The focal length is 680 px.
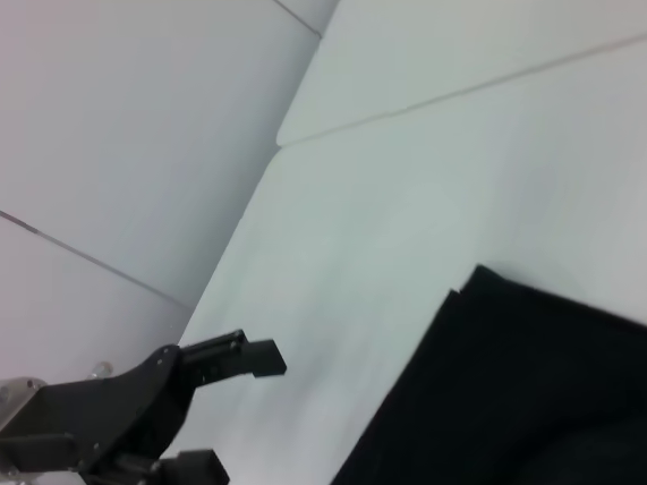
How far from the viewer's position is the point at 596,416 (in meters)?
0.31

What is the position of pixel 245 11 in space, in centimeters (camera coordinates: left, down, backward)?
(9.7, -28.7, -85.9)

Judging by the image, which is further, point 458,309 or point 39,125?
point 39,125

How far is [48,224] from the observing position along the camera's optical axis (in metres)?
0.75

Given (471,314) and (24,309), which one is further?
(24,309)

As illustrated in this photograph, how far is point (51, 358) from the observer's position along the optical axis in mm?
760

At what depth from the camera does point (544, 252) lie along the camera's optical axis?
1.289 feet

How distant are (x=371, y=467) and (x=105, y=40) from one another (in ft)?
1.92

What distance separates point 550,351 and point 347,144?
1.224 ft

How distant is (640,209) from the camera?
355mm

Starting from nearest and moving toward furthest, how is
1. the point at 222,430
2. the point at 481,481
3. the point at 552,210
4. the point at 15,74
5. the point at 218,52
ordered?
the point at 481,481
the point at 552,210
the point at 222,430
the point at 15,74
the point at 218,52

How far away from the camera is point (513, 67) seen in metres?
0.51

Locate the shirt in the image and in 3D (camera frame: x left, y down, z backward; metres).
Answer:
[533, 408], at (-0.100, 0.080, -0.331)

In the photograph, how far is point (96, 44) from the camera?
2.523 feet

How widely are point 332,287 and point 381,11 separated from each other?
0.36 metres

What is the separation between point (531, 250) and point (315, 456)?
20.1 cm

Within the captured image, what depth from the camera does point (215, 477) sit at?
0.35 meters

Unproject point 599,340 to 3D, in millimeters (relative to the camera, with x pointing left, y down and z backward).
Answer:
(-131, 47, -329)
